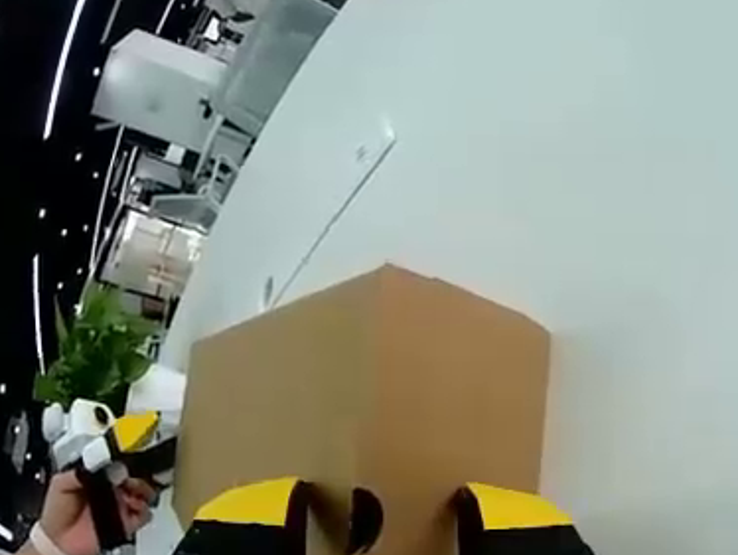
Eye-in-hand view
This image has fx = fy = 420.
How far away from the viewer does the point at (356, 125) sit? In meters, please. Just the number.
0.441
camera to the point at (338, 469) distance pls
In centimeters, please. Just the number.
10.5
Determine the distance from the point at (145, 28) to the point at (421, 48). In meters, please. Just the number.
6.168
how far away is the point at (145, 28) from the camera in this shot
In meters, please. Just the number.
4.471
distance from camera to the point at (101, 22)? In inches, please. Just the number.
145.6
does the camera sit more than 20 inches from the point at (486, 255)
no
